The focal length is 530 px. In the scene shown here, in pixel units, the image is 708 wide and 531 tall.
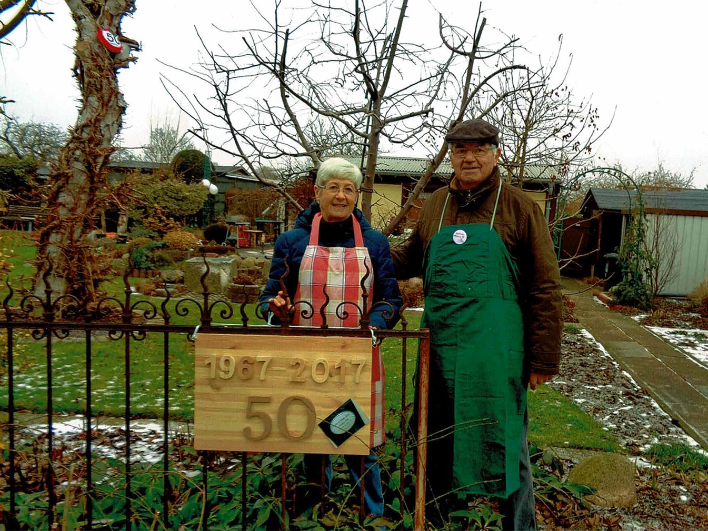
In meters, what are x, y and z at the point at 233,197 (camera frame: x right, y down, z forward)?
(-4.57, -2.58, 20.16)

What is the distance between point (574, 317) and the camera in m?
9.88

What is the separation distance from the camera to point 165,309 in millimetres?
2255

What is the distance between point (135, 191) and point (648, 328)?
8510 mm

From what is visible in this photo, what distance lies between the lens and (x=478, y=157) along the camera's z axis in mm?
2339

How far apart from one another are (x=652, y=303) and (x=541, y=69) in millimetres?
8869

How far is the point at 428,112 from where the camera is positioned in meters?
3.24

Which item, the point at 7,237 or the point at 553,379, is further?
the point at 553,379

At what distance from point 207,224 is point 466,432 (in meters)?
20.2

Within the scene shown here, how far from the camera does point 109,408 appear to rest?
168 inches

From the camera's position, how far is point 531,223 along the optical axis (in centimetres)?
232

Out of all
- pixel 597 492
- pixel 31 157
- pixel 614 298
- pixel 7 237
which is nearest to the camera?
pixel 597 492

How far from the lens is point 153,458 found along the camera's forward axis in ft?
11.1

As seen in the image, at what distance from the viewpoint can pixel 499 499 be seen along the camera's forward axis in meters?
2.57

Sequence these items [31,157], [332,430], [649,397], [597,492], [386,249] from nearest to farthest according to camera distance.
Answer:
[332,430], [386,249], [597,492], [649,397], [31,157]

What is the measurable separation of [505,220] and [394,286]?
0.57 m

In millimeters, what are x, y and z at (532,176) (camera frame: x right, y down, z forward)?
(2166, -1079, 6419)

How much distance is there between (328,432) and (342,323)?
0.51 meters

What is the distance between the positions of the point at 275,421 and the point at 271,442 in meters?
0.08

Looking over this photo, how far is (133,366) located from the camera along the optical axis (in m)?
5.51

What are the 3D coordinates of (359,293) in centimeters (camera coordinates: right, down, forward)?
(3, 13, 238)

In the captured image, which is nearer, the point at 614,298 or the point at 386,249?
the point at 386,249

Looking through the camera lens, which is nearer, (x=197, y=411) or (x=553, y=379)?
(x=197, y=411)
